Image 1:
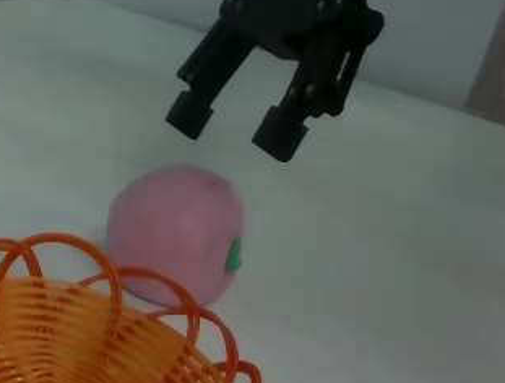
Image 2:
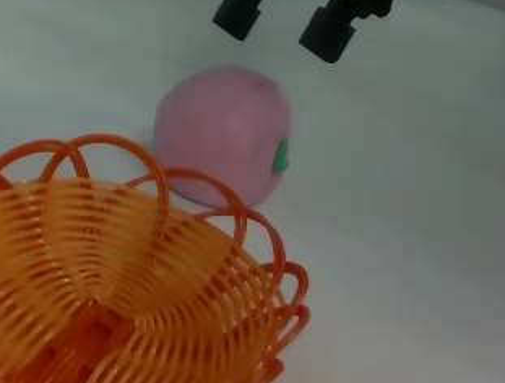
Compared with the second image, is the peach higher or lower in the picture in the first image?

lower

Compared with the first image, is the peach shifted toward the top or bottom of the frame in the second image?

top

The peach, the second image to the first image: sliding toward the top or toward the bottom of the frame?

toward the bottom

